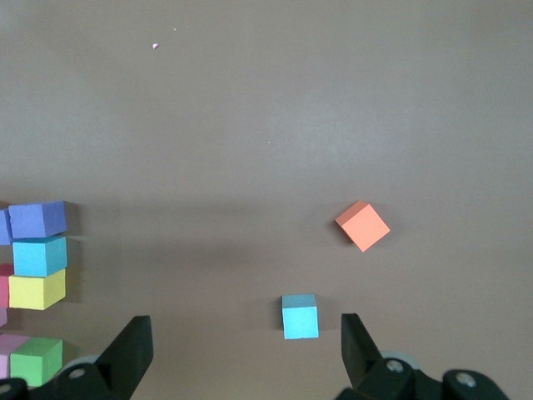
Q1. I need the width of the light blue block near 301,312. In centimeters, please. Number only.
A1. 6.1

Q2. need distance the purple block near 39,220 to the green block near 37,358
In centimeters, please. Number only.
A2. 26.6

